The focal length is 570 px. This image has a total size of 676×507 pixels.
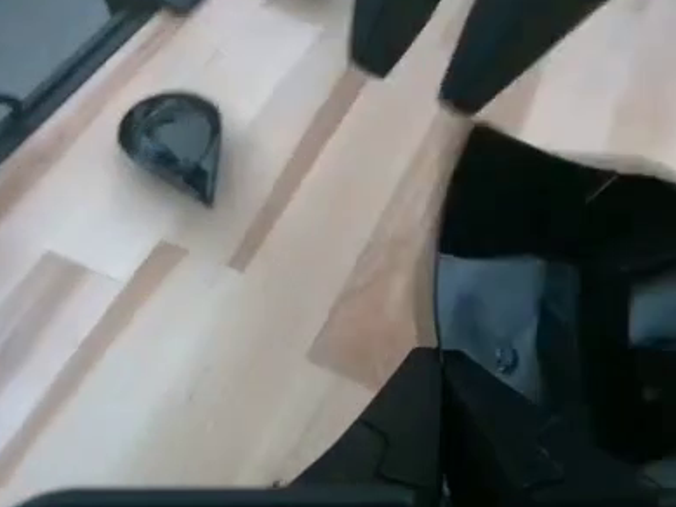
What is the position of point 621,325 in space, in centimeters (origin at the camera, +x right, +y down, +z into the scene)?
(11.6, 3.0, 22.1)

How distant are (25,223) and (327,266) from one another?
0.479ft

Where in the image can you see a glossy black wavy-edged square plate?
(591, 290)

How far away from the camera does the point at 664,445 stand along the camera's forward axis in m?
0.192

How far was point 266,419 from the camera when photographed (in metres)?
0.216

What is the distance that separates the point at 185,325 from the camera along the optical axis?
0.791ft

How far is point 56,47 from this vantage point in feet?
1.146

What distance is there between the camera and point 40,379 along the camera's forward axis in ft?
0.762

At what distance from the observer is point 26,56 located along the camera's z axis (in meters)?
0.344

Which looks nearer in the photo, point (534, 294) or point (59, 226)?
point (534, 294)

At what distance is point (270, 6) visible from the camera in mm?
362

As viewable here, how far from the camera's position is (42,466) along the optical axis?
0.213 meters

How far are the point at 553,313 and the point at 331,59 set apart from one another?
194mm

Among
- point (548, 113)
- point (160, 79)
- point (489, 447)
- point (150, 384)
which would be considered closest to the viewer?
point (489, 447)

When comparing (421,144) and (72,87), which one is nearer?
(421,144)

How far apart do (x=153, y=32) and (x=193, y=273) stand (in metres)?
0.178

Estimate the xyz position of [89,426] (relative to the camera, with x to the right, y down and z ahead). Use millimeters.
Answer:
(-94, 66, 220)

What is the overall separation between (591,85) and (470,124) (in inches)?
2.99
